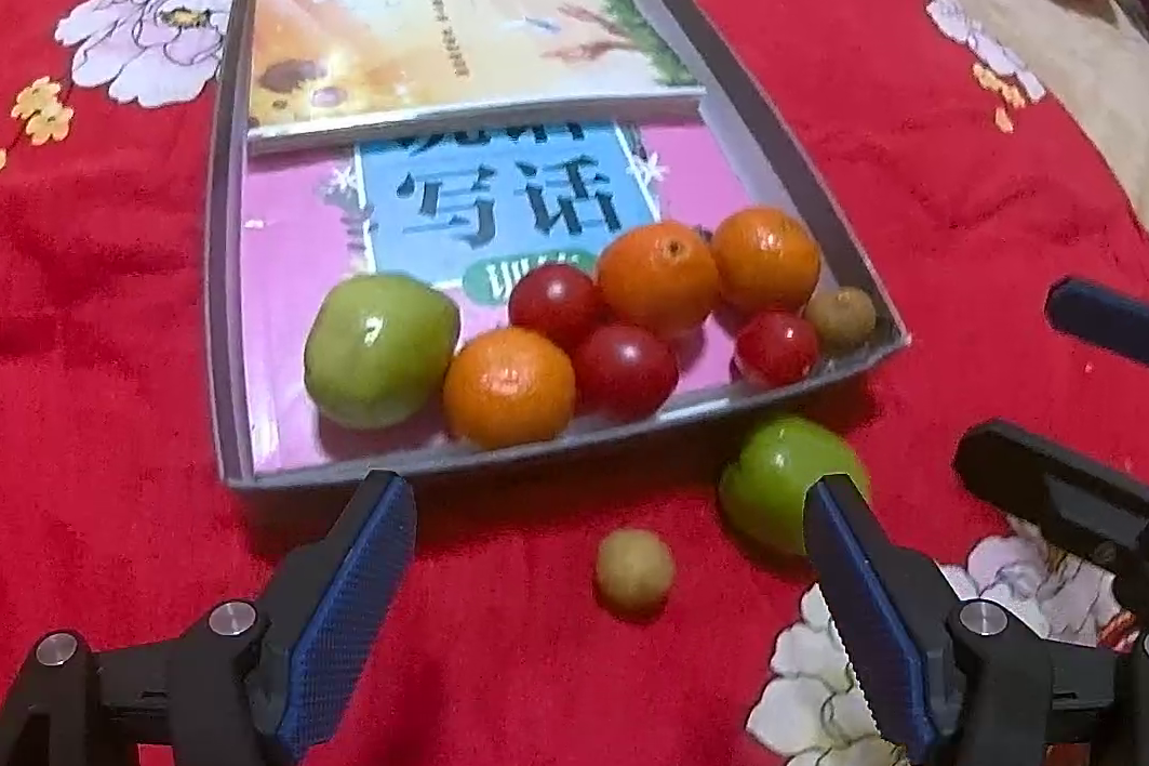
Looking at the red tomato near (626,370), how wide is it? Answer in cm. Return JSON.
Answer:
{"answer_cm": 3.2}
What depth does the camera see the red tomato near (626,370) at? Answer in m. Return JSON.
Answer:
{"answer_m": 0.198}
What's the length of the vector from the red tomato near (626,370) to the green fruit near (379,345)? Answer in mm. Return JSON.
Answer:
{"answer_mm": 72}
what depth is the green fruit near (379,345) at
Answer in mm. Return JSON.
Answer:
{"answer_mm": 169}
